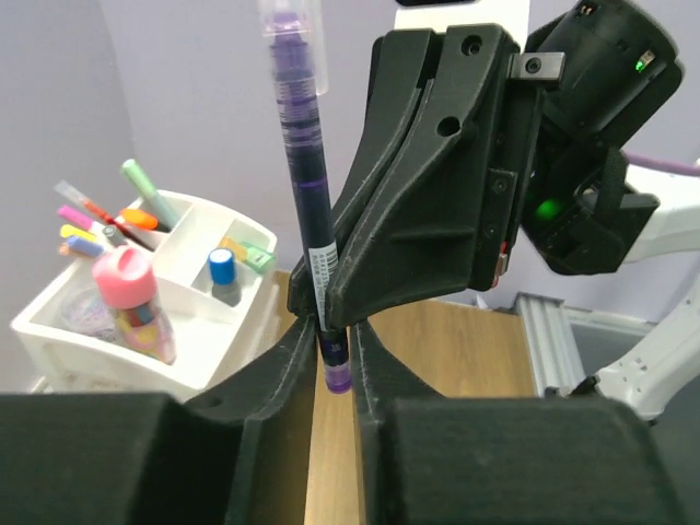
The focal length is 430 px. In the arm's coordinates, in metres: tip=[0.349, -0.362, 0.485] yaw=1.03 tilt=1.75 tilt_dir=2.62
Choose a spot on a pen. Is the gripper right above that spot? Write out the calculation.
Pen: at (288, 30)
Where the gripper would land: (334, 321)
Gap right in the image ~ -0.017 m
Gap up in the image ~ -0.001 m
Image right, in the arm's axes = (cos(yaw), sin(yaw)) = (cos(1.03), sin(1.03)) = (0.515, 0.857)
Image up, in the arm's axes = (-sin(yaw), cos(yaw)) = (-0.857, 0.515)
Move = gap right * image right + gap up * image up = -0.017 * (0.515, 0.857) + (-0.001) * (-0.857, 0.515) = (-0.008, -0.015) m
Goal = tip + move = (0.349, -0.362) + (-0.008, -0.015) = (0.341, -0.377) m
Length of the move = sqrt((-0.008)**2 + (-0.015)**2) = 0.017 m
Lined up (within 0.02 m)? 0.017 < 0.02, so yes
